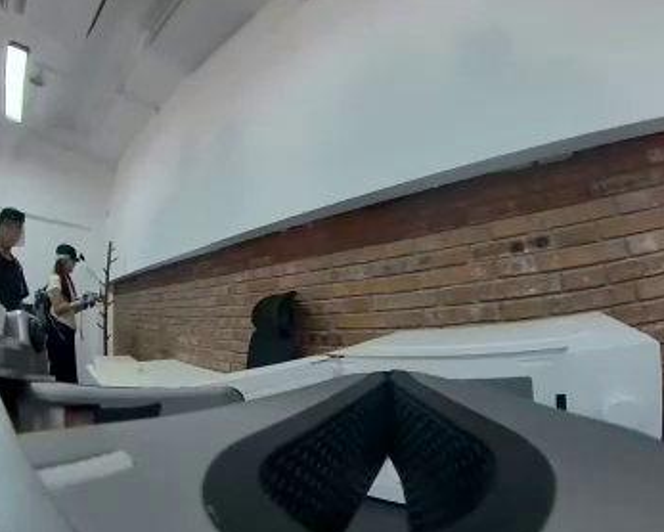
Depth estimate for the spot at (322, 307), please. [metres] -> 1.141
Which one is farther, camera-wise: the spot at (167, 314) or the microwave at (550, 362)? -> spot at (167, 314)
delta depth the spot at (217, 67) vs the spot at (287, 77)? [metres] -> 0.608
